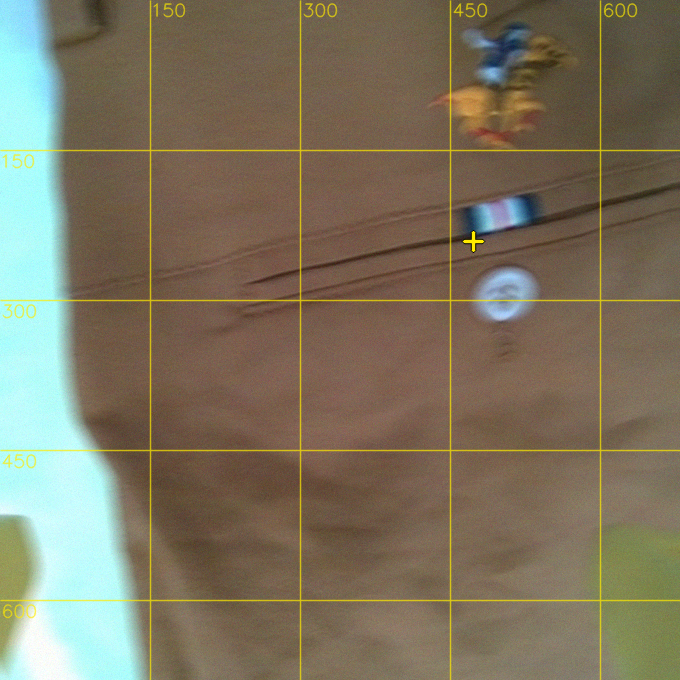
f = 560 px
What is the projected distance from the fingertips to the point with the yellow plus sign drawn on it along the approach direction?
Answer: 10.1 cm
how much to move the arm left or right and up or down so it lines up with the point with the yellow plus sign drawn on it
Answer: right 5.0 cm, then up 2.5 cm
